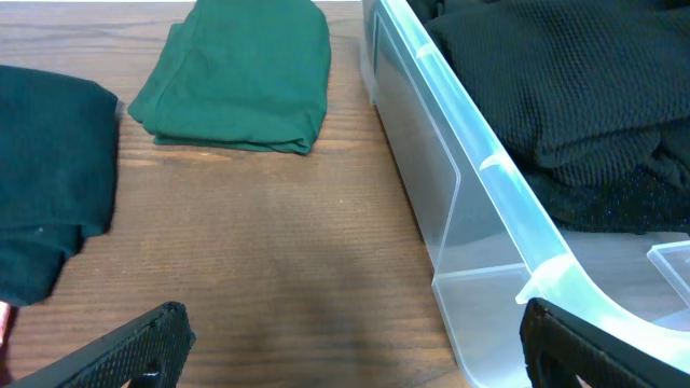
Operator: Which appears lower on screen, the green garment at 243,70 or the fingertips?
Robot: The fingertips
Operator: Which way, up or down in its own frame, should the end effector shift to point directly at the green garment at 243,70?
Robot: Up
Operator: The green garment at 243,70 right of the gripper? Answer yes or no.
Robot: No
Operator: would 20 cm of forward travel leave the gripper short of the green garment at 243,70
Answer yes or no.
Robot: Yes
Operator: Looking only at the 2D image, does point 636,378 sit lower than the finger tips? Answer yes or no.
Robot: Yes
